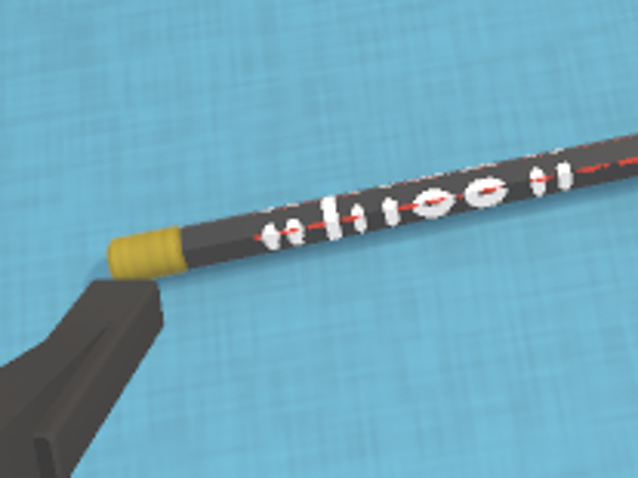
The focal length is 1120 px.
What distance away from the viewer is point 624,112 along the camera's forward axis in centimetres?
22.2

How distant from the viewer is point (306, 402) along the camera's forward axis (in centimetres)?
21.1

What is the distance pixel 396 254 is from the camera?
8.61 inches

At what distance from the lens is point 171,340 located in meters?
0.220

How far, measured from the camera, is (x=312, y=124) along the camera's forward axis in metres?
0.232

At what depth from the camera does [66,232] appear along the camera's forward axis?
0.760 feet

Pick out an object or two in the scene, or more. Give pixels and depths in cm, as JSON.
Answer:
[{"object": "pencil", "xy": [445, 195], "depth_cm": 21.2}]

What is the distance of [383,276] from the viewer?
0.217 m
